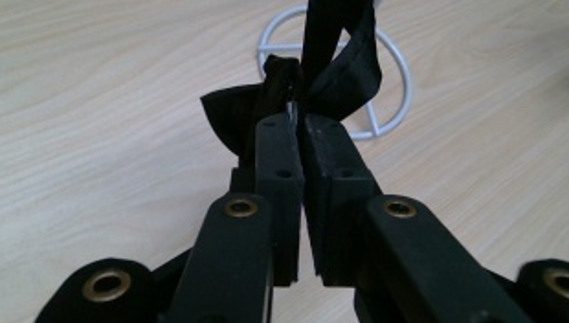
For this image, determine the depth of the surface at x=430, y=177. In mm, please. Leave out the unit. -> 321
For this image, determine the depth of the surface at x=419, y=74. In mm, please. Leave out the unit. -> 367
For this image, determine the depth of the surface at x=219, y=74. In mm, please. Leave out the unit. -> 304
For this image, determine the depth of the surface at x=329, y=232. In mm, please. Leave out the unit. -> 86
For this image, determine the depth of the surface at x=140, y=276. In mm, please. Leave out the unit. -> 63
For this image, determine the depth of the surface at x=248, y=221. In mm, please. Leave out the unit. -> 73
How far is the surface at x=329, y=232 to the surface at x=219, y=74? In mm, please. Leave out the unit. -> 241
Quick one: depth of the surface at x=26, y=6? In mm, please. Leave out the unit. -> 281
